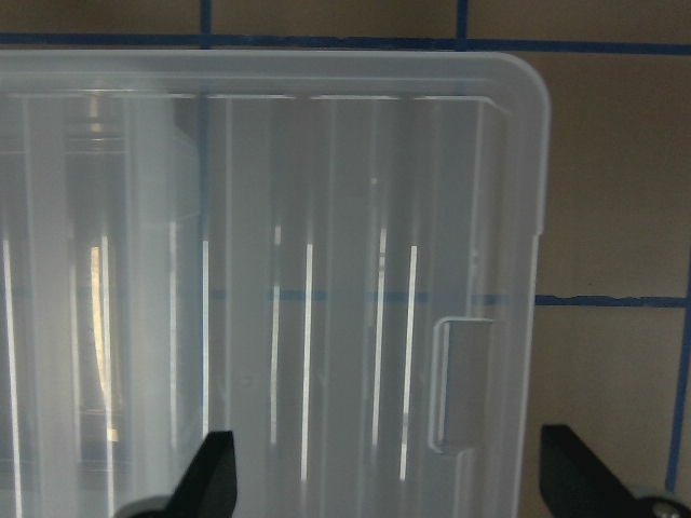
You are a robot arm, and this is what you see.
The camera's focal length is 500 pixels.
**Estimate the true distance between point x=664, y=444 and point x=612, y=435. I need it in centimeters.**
5.5 centimeters

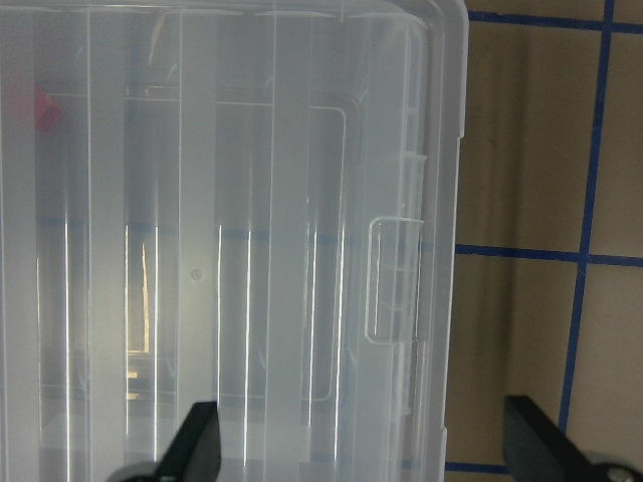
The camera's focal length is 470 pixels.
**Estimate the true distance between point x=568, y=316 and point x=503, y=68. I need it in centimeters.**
26.9 centimeters

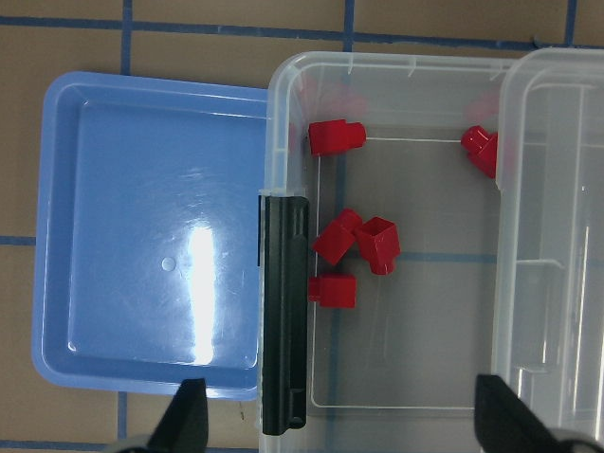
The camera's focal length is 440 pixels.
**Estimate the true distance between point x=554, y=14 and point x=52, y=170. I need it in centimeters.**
56.2 centimeters

